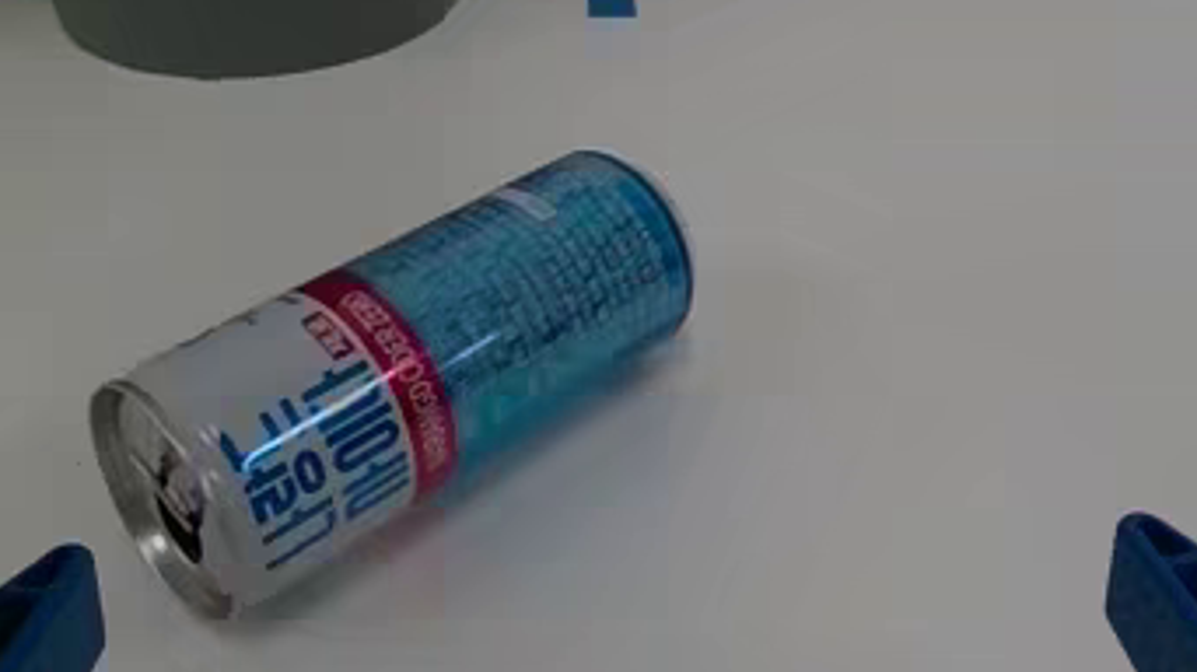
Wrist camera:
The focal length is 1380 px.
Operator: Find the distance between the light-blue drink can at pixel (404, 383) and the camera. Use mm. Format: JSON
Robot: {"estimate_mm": 276}
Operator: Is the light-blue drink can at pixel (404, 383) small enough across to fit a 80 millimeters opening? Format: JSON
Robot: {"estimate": true}
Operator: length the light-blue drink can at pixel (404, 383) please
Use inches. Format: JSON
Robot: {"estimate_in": 5.5}
